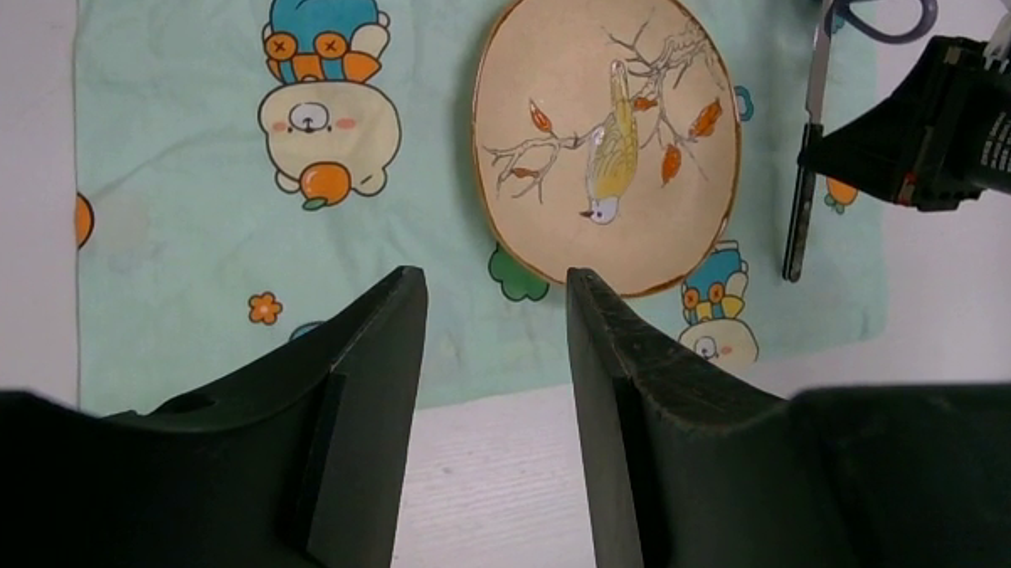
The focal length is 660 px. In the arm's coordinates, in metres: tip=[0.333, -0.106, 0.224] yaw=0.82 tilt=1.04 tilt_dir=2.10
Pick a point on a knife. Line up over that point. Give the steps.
Knife: pixel (821, 42)
Going straight down, the gripper lands at: (324, 270)
Gap right in the image ≈ 0.350 m
Gap up in the image ≈ 0.164 m
Image right, in the arm's axes = (cos(yaw), sin(yaw)) = (cos(0.82), sin(0.82)) = (0.682, 0.731)
Image up, in the arm's axes = (-sin(yaw), cos(yaw)) = (-0.731, 0.682)
Move = gap right × image right + gap up × image up = 0.350 × (0.682, 0.731) + 0.164 × (-0.731, 0.682) = (0.119, 0.368) m
New position = tip + move = (0.333, -0.106) + (0.119, 0.368) = (0.452, 0.262) m
Distance to move = √(0.119² + 0.368²) = 0.387 m
Lined up to begin with (within 0.02 m)? 0.387 ≥ 0.02, so no
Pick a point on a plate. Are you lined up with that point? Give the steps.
Plate: pixel (608, 130)
Going straight down, the gripper lands at: (324, 270)
Gap right in the image ≈ 0.169 m
Gap up in the image ≈ 0.085 m
Image right, in the arm's axes = (cos(yaw), sin(yaw)) = (cos(0.82), sin(0.82)) = (0.682, 0.731)
Image up, in the arm's axes = (-sin(yaw), cos(yaw)) = (-0.731, 0.682)
Move = gap right × image right + gap up × image up = 0.169 × (0.682, 0.731) + 0.085 × (-0.731, 0.682) = (0.053, 0.182) m
New position = tip + move = (0.333, -0.106) + (0.053, 0.182) = (0.386, 0.076) m
Distance to move = √(0.053² + 0.182²) = 0.190 m
Lined up (within 0.02 m)? 0.190 ≥ 0.02, so no
